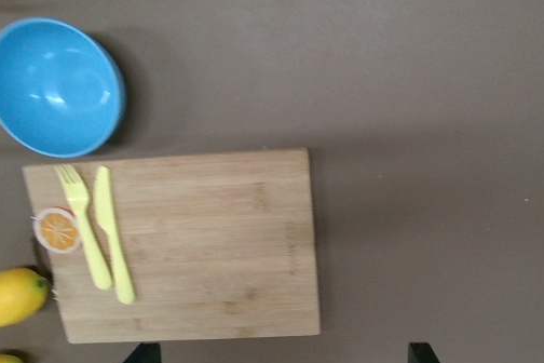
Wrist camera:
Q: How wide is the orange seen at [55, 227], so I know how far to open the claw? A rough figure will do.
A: Maybe 2 inches.
